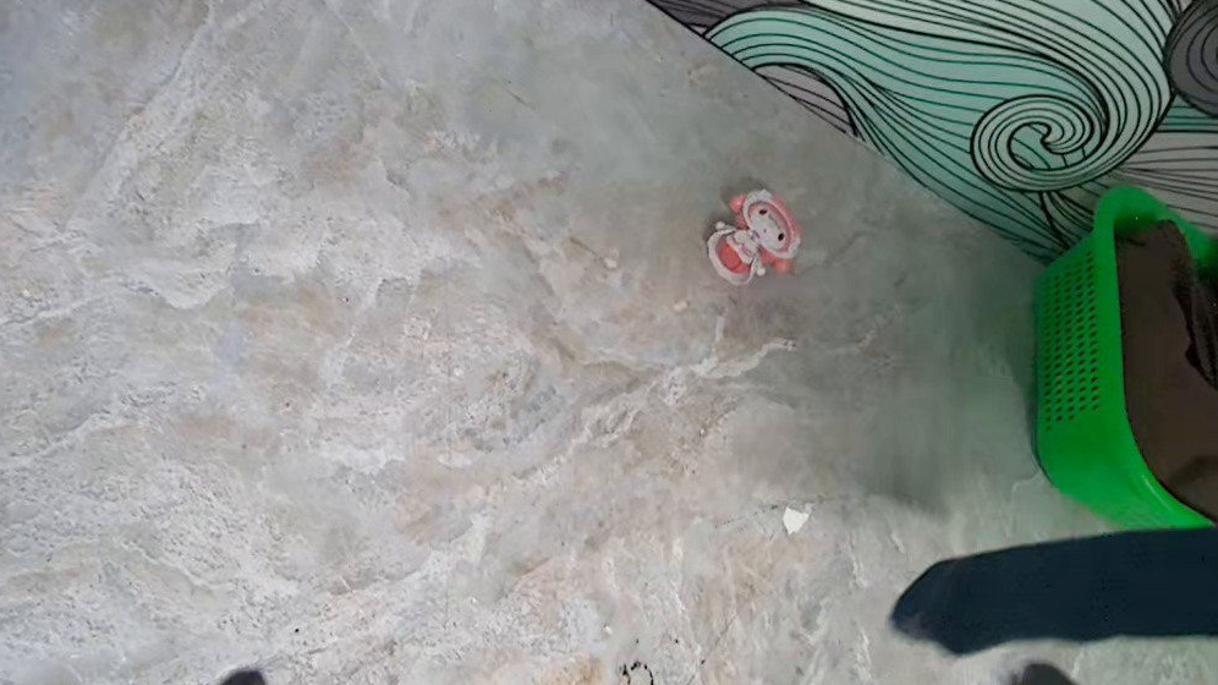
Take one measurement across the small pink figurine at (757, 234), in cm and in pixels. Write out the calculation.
True span ≈ 6.4 cm
Endpoints: (707, 248), (797, 224)
Span in pixels = √((797 − 707)² + (248 − 224)²) = 93 px
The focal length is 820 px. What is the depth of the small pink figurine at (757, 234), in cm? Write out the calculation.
Depth = focal length × true span ÷ span in pixels = 820 × 6.4 ÷ 93 = 56.4 cm
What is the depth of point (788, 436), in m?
0.54
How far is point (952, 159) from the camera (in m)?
0.72
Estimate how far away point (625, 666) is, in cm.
43.2
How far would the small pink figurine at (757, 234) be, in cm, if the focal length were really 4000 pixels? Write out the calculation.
Depth = focal length × true span ÷ span in pixels = 4000 × 6.4 ÷ 93 = 275.3 cm
